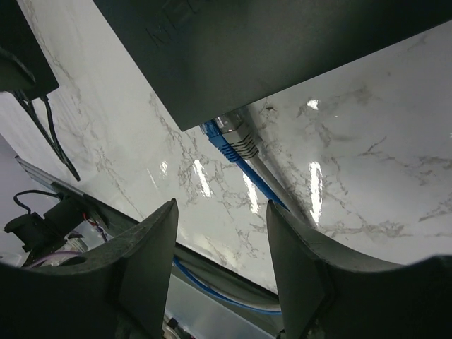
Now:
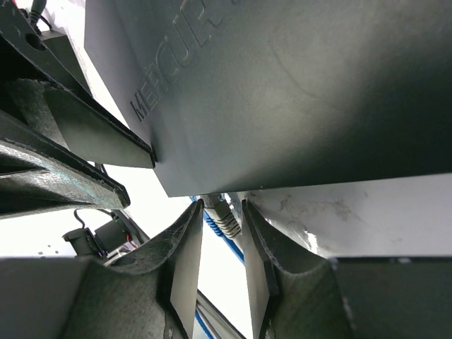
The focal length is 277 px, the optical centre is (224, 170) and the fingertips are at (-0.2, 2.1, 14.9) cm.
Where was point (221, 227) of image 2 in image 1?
[240, 149]
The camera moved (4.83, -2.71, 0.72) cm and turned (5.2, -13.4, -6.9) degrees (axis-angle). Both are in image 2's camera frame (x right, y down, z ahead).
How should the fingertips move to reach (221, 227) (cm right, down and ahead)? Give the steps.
Match in image 1: (240, 149)
Lens distortion: small
Without the rotation = (240, 149) rotated by (-5.2, 13.4, 6.9) degrees = (308, 180)
Shift in x = 308 - 221 = 87 px
Pixels from centre = 308 - 224 = 84 px
Depth = (focal length × move right - pixels from centre × move ahead) / shift = (277 × 4.83 - 84 × 0.72) / 87 = (1337.91 - 60.48) / 87 = 1277.43 / 87 = 14.7 cm
Right of the camera = (x - centre x) × depth / focal length = (221 - 224) × 14.7 / 277 = -0.2 cm
Down from the camera = (y - centre y) × depth / focal length = (227 - 170) × 14.7 / 277 = 3.0 cm
Offset = (right, down, depth) - fingertips = (-0.2, 3.0, 14.7) - (-0.2, 2.1, 14.9) = (0.0, 0.9, -0.2) cm
Would the fingertips close on that exact spot? yes
